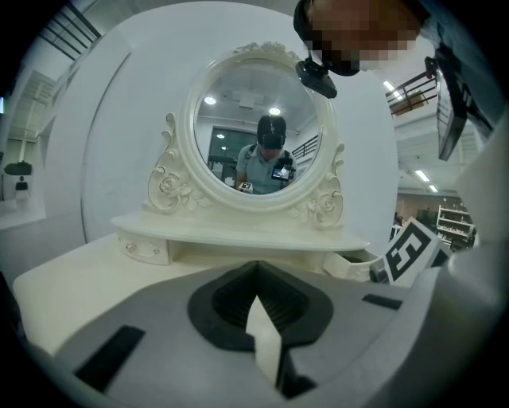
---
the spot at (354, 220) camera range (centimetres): 42.9
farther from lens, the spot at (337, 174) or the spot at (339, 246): spot at (337, 174)
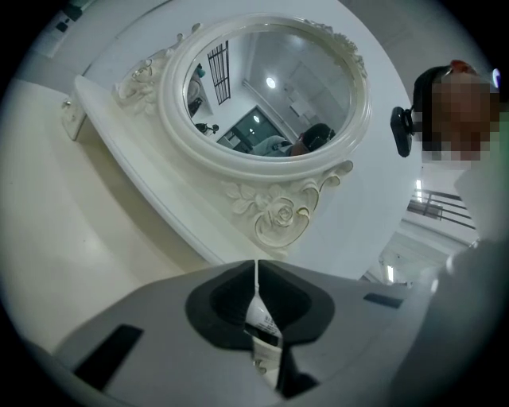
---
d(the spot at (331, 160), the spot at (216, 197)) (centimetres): 27.0
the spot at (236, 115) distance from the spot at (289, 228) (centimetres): 517.0
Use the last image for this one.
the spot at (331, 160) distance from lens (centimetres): 24.0
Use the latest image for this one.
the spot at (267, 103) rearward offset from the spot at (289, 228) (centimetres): 368.1
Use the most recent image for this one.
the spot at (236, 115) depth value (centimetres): 407.4
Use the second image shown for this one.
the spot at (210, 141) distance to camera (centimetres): 20.3
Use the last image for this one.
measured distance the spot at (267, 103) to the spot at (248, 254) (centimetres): 547.0
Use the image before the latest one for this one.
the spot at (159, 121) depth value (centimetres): 27.9
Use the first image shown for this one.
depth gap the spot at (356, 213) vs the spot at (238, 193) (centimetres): 10.2
